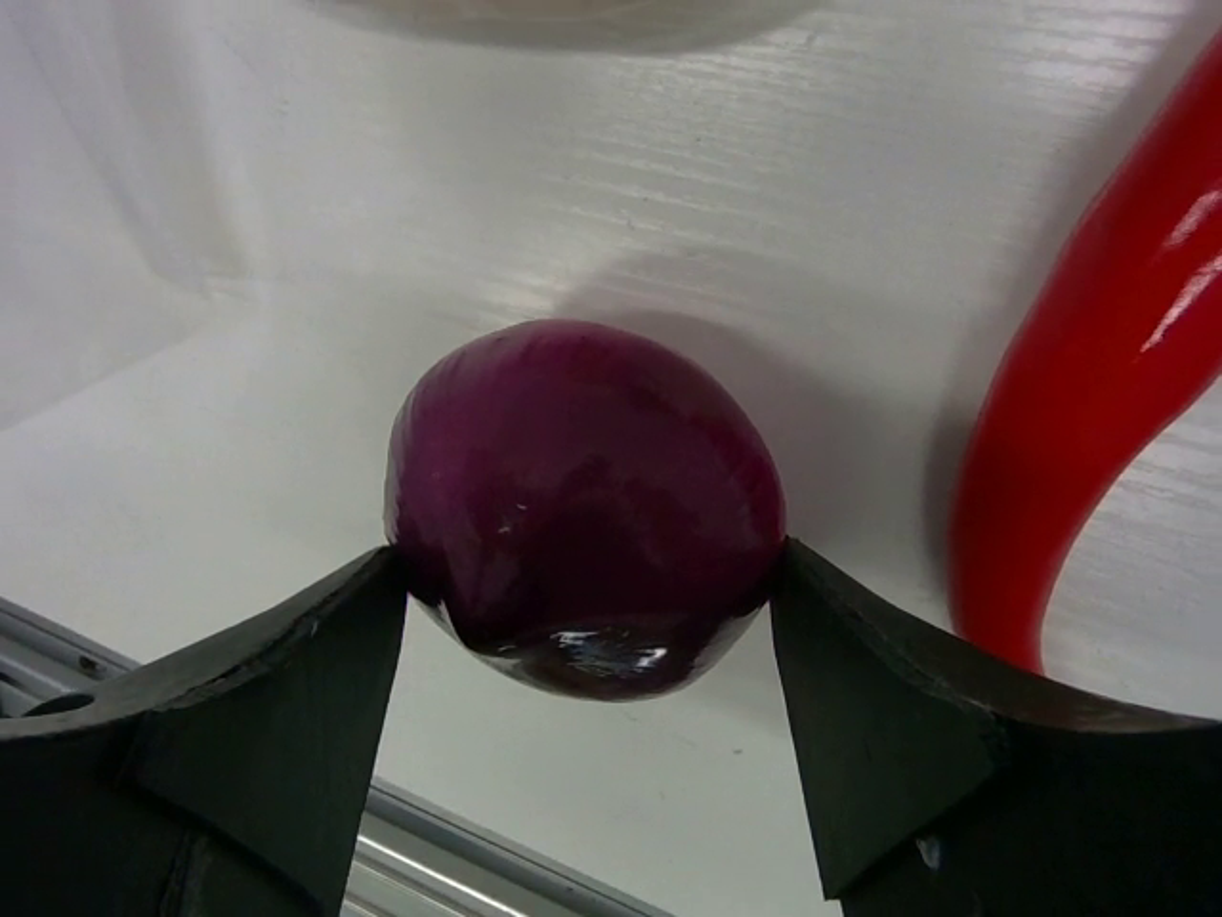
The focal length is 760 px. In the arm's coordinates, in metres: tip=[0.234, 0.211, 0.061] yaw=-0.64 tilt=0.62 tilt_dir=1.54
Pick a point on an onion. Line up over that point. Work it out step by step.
Onion: at (587, 505)
Where the gripper would land: (588, 561)
Offset right in the picture ≈ 0.010 m
Offset up in the picture ≈ 0.023 m
Picture right, in the arm's axes = (cos(yaw), sin(yaw)) = (cos(-0.64), sin(-0.64)) = (0.802, -0.597)
Picture up, in the arm's axes = (-sin(yaw), cos(yaw)) = (0.597, 0.802)
Move = offset right × picture right + offset up × picture up = 0.010 × (0.802, -0.597) + 0.023 × (0.597, 0.802) = (0.022, 0.012) m
Goal = tip + move = (0.234, 0.211) + (0.022, 0.012) = (0.256, 0.223) m
Length of the move = √(0.022² + 0.012²) = 0.025 m
Lined up before the move (within 0.02 m)? 0.025 ≥ 0.02, so no
